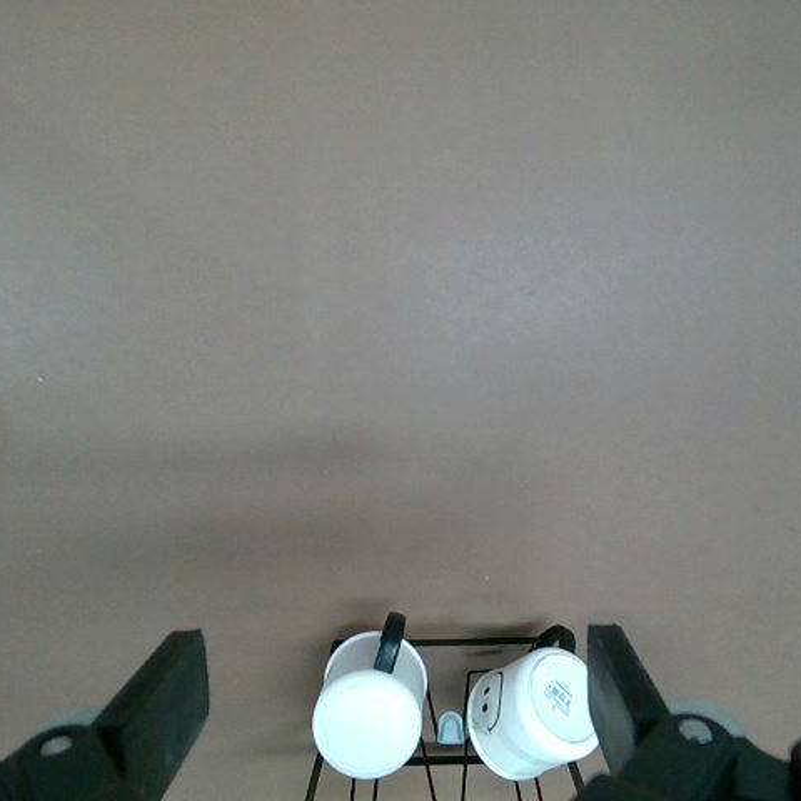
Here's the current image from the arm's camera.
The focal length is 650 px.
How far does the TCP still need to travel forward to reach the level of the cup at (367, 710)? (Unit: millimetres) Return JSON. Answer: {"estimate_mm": 308}
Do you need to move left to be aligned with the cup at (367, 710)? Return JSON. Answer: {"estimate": true}
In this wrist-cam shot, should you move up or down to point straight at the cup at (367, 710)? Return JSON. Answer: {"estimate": "down"}
